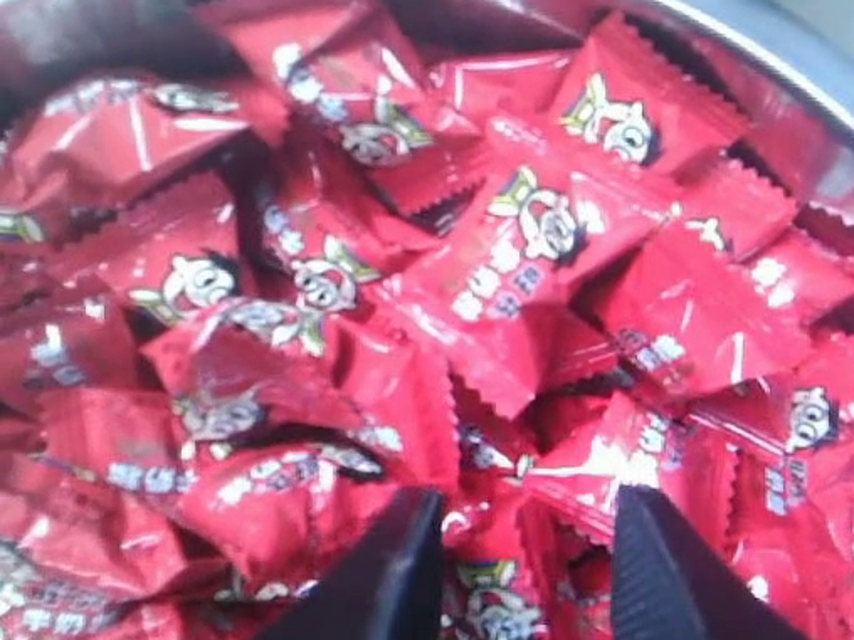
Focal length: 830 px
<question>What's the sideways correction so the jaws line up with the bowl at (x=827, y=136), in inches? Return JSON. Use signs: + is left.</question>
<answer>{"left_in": -1.8}</answer>
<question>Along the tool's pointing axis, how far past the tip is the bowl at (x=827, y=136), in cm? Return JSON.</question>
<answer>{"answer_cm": 2.6}</answer>
